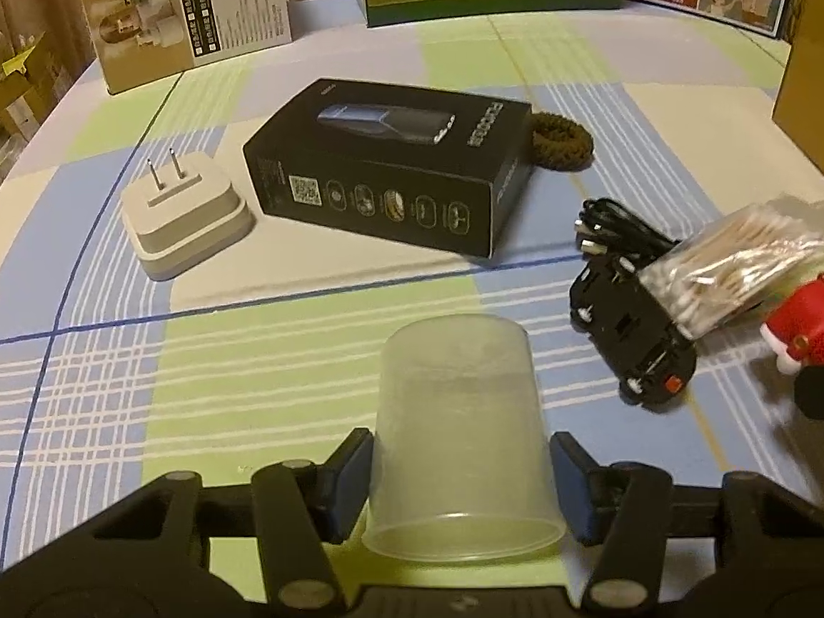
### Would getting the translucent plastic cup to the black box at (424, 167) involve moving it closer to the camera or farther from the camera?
farther

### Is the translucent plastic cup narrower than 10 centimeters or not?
yes

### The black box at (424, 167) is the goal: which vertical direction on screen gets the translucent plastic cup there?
up

